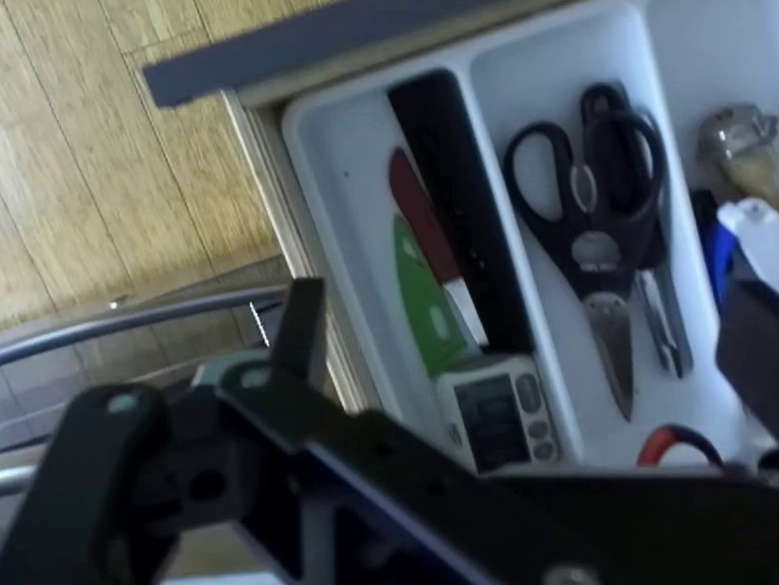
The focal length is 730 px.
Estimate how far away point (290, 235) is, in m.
0.35
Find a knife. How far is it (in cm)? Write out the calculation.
Location: (404, 184)
Edges: (392, 158), (483, 348)
Span in pixels = √((483 - 392)² + (348 - 158)²) = 211 px
Physical span ≈ 13.0 cm
Depth = focal length × physical span / span in pixels = 730 × 13.0 / 211 = 45.0 cm
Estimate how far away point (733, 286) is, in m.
0.15
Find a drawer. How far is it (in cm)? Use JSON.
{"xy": [635, 2], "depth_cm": 36.4}
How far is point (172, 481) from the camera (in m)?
0.11
